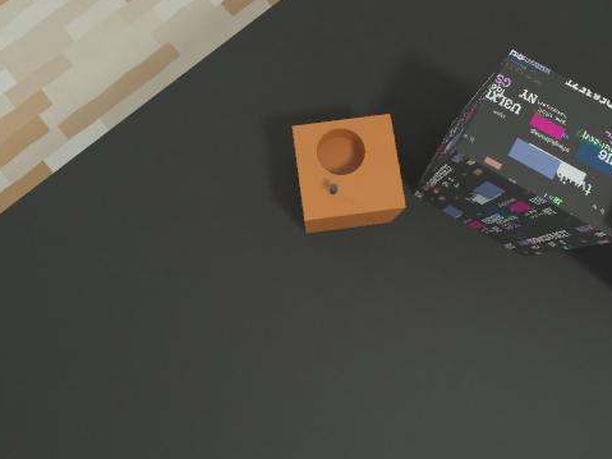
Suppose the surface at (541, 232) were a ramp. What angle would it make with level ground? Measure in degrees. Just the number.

90

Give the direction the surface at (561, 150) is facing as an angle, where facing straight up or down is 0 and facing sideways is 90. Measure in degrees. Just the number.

0

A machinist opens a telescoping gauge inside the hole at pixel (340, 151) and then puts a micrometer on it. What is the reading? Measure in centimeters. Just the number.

3.5

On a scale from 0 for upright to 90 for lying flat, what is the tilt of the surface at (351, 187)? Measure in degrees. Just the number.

90

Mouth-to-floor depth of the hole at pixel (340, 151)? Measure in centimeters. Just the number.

2.1

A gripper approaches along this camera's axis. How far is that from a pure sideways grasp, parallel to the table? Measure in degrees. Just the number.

83

